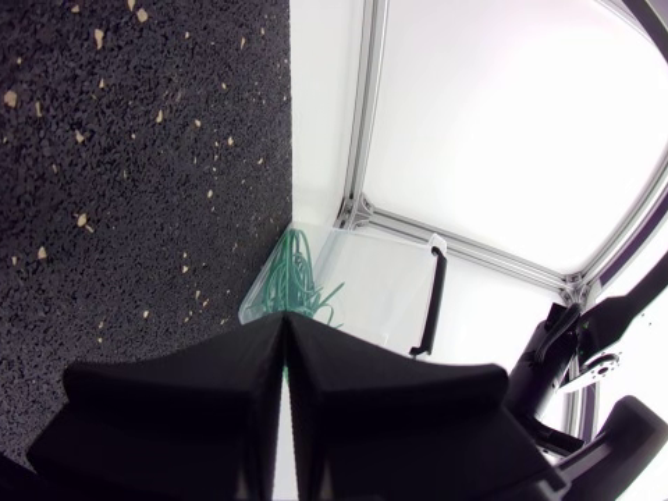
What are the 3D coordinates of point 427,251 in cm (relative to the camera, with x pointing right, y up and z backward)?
(10.2, -0.1, -33.1)

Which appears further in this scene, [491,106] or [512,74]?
[491,106]

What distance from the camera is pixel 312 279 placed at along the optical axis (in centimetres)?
32.5

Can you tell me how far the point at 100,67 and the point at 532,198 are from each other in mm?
809

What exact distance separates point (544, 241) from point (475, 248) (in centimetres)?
20.8

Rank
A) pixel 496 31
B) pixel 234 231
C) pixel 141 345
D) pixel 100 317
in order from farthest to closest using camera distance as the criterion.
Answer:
pixel 496 31
pixel 234 231
pixel 141 345
pixel 100 317

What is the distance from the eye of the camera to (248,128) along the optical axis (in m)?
0.199

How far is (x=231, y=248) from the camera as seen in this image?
0.785 ft

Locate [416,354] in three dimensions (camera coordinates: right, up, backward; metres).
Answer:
(0.070, -0.086, -0.248)

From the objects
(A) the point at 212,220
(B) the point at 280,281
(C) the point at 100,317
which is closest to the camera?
(C) the point at 100,317

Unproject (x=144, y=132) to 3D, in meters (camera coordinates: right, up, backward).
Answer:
(-0.080, 0.050, -0.111)

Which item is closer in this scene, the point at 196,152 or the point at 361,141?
the point at 196,152

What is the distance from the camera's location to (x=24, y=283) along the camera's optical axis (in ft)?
0.230

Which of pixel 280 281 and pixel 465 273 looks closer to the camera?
pixel 280 281

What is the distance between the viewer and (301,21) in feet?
0.751

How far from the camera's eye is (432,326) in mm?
265

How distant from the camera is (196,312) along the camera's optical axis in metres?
0.213

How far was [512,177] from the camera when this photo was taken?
24.96 inches

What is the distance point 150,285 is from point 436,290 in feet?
0.789

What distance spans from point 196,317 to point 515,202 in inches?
28.93

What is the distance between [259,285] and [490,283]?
702mm

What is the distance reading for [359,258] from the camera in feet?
1.112

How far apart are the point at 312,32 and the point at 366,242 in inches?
9.06
